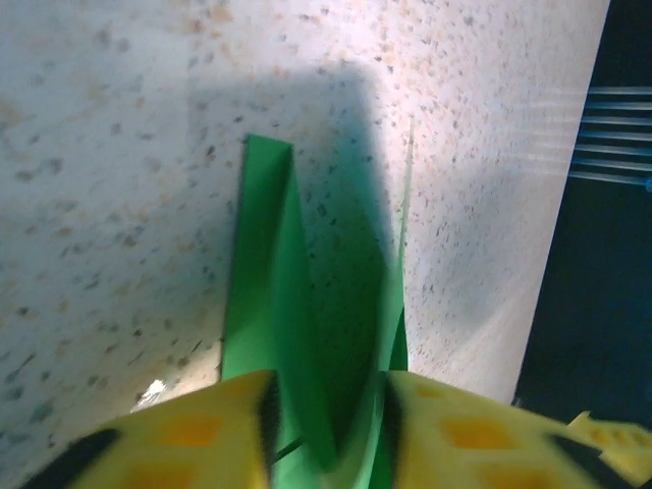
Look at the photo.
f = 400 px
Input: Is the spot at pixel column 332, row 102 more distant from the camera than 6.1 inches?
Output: no
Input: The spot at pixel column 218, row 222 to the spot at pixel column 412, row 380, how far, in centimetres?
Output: roughly 5.6 centimetres
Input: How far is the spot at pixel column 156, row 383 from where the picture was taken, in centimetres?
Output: roughly 9.1 centimetres
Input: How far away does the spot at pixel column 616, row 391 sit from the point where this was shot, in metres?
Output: roughly 0.566 metres
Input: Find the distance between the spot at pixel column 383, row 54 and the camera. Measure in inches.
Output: roughly 5.1 inches
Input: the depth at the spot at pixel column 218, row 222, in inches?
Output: roughly 3.7 inches
